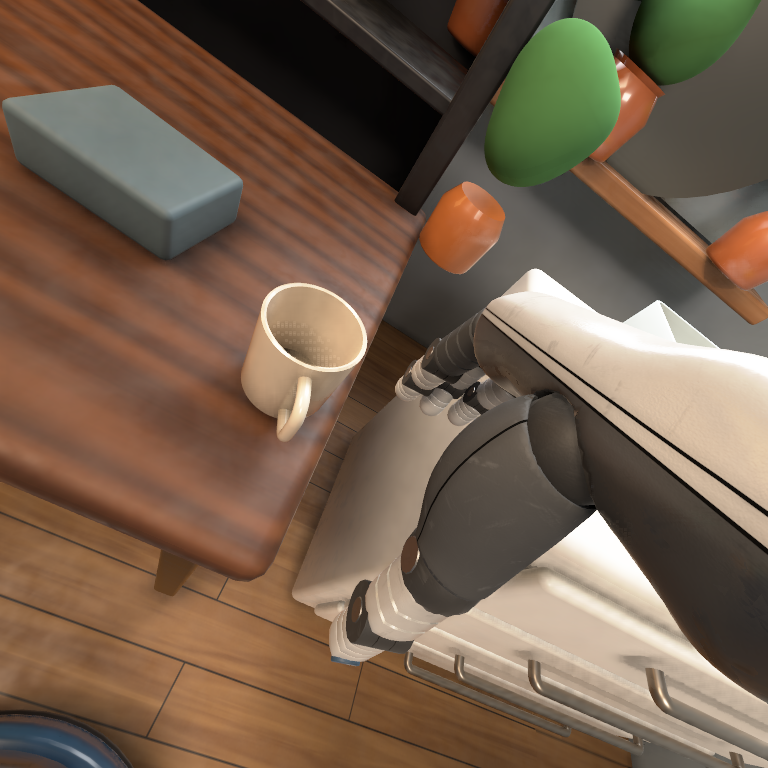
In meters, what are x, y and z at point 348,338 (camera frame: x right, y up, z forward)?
(-0.033, 0.042, 0.337)

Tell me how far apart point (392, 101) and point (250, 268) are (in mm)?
652

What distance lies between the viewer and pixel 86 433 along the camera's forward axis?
0.865 ft

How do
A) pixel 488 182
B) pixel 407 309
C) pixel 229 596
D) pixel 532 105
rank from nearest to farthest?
pixel 532 105 → pixel 229 596 → pixel 488 182 → pixel 407 309

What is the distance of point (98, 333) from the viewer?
0.993ft

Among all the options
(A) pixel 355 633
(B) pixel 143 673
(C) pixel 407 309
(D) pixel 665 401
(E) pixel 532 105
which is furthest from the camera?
(C) pixel 407 309

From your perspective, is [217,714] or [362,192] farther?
[217,714]

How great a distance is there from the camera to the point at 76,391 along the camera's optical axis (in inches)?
10.78

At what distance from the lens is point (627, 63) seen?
2.190 feet

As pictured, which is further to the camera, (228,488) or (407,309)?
(407,309)

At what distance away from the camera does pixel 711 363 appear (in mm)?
73

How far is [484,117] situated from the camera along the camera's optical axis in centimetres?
104.0

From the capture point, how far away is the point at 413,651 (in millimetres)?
864

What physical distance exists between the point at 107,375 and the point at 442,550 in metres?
0.302

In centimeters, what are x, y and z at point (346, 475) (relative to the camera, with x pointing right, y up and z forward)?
(-10.8, -26.4, 104.7)

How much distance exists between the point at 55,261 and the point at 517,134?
1.700 ft

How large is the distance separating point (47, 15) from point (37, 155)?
0.332 metres

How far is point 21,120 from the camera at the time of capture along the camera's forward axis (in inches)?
12.11

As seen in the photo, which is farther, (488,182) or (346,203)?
(488,182)

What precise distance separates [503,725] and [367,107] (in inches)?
64.97

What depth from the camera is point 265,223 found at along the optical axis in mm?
472

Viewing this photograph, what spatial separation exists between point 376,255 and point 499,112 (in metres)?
0.240

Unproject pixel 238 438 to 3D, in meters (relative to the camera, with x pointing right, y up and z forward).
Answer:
(-0.126, -0.047, 0.315)
